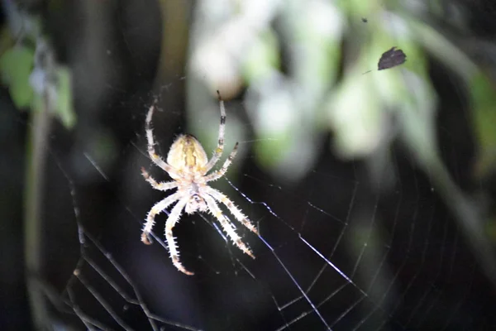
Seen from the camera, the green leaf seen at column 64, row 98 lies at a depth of 0.232 meters.
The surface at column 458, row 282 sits 0.289 meters from the camera.
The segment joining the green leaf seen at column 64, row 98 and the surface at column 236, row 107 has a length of 0.061 meters.
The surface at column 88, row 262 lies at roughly 0.264 meters from the camera.
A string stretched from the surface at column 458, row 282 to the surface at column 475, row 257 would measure 0.013 meters.
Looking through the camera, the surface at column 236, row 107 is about 0.237 meters away.
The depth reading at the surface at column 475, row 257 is 0.287 meters.
